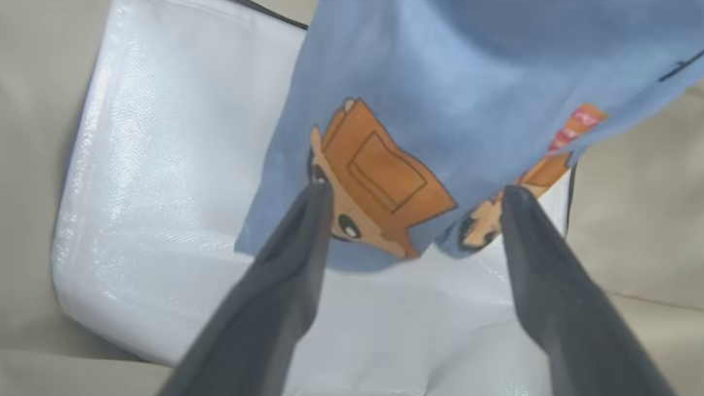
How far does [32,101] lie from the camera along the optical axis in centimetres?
22.7

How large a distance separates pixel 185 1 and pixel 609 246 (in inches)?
9.42

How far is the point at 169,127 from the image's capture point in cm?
25.7

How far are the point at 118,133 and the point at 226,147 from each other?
0.167 ft

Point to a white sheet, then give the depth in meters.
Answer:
[174,195], 0.262 meters

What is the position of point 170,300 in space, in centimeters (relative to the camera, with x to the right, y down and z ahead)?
(-8.6, 5.0, 24.7)

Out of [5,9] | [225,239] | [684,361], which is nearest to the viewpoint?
[684,361]

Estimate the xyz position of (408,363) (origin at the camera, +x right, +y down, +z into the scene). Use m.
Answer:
(0.029, 0.084, 0.240)

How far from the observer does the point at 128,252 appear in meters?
0.25

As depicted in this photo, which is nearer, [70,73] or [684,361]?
[684,361]

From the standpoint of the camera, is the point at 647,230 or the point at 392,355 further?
the point at 392,355

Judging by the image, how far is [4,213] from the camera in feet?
0.71

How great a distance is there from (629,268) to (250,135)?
20.7 cm

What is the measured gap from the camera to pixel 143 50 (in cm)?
24.6

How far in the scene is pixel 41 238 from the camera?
230mm

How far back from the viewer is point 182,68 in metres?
0.26

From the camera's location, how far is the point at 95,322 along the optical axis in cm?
23.1

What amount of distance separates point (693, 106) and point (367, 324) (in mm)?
184
